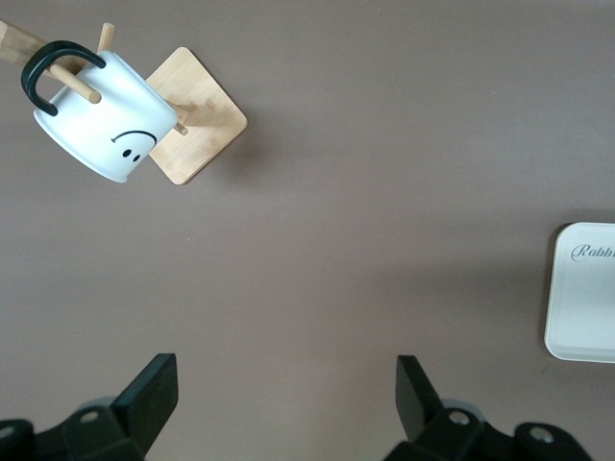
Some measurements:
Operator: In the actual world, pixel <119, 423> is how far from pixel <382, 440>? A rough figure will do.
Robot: They're about 642 millimeters apart.
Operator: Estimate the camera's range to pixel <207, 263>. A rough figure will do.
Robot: About 630 millimeters from the camera.
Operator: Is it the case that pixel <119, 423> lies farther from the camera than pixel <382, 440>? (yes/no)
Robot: No
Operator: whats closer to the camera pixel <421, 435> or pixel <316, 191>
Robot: Should be pixel <421, 435>.
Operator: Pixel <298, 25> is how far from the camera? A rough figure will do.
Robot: Somewhere near 571 millimeters.
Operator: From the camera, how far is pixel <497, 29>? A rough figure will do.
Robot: The camera is 547 millimeters from pixel <497, 29>.
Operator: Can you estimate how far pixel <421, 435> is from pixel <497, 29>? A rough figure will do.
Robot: Close to 626 millimeters.
